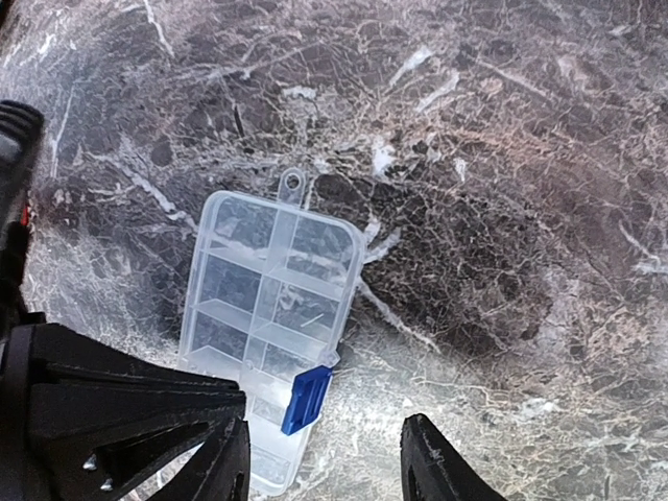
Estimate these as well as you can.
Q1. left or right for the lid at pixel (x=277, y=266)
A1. left

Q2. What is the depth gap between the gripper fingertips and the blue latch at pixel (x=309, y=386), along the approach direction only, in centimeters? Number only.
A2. 2.4

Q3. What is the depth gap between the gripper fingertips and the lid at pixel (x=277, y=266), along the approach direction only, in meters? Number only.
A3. 0.072

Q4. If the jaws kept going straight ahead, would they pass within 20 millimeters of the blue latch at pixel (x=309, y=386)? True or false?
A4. true

